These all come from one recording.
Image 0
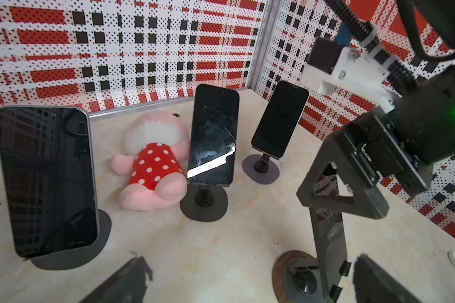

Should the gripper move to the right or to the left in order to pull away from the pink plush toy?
Right.
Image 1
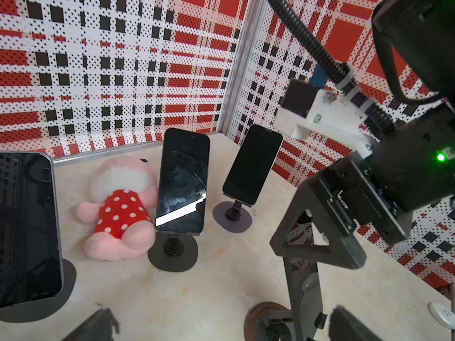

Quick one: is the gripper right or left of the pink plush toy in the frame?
Right.
